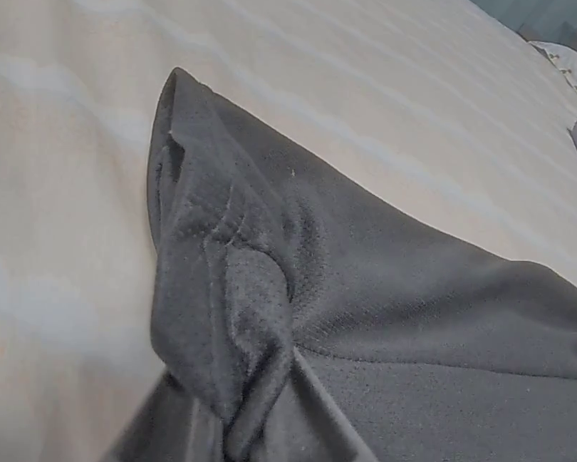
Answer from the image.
Range to the spot at [52, 449]? Tell me briefly.
0.074 metres, roughly.

How far does the camera sit from the spot at [467, 219]? Answer in a sentence.
Its depth is about 0.227 metres.

The spot at [70, 23] — depth? Tell me briefly.
Close to 0.138 metres.

